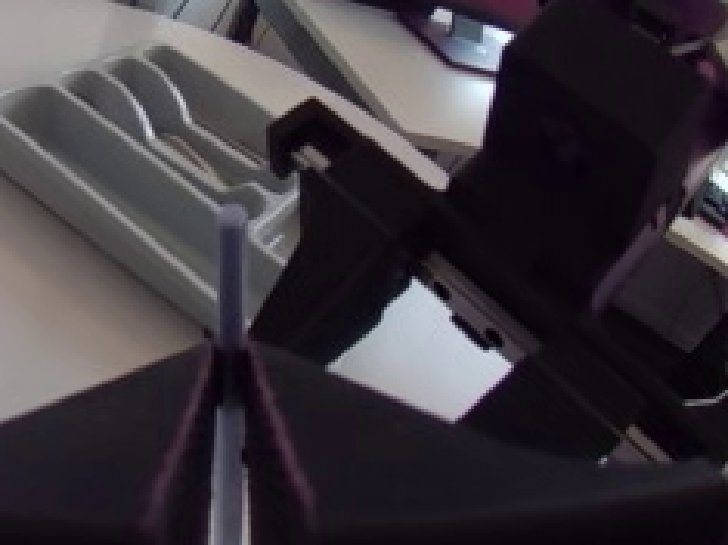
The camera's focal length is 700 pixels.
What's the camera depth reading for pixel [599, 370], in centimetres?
16.8 centimeters

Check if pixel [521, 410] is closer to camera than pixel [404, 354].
yes

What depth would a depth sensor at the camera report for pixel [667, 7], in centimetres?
18.0 centimeters

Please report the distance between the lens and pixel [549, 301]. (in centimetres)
17.1 centimeters

